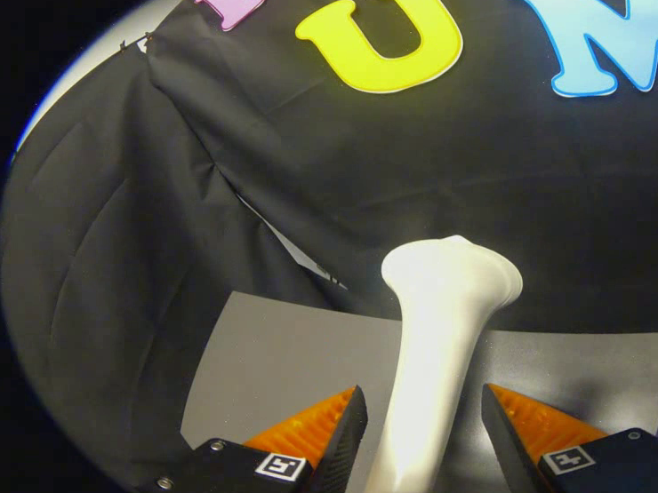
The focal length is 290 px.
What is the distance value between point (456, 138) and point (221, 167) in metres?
0.64

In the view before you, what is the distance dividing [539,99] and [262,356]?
0.58 m

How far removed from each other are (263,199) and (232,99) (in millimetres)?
338

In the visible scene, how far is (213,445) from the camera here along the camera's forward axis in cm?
7.5

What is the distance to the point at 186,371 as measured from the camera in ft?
2.49

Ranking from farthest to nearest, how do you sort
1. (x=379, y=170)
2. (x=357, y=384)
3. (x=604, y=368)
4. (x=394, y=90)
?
(x=379, y=170) > (x=394, y=90) > (x=357, y=384) > (x=604, y=368)

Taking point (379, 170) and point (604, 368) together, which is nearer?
point (604, 368)

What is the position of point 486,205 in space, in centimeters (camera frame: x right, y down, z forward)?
(31.6, -10.3, 52.9)

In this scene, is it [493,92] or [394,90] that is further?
[394,90]

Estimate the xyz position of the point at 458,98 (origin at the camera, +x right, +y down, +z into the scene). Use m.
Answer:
(0.201, -0.309, 0.417)

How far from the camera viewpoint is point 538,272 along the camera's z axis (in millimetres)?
549

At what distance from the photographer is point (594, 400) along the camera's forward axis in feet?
0.27

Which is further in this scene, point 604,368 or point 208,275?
point 208,275

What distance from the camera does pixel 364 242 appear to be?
804 mm

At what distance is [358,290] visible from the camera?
927mm

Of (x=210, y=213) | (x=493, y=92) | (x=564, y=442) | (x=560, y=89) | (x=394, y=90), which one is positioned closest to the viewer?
(x=564, y=442)

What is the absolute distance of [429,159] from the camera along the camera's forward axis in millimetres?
538

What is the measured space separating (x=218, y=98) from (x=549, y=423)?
0.85m

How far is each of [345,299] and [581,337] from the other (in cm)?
82.6

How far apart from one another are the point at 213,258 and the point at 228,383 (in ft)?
1.93

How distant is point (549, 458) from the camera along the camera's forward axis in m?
0.04

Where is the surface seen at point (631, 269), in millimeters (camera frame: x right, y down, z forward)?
(659, 44, 384)

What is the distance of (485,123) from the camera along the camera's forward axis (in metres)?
0.42
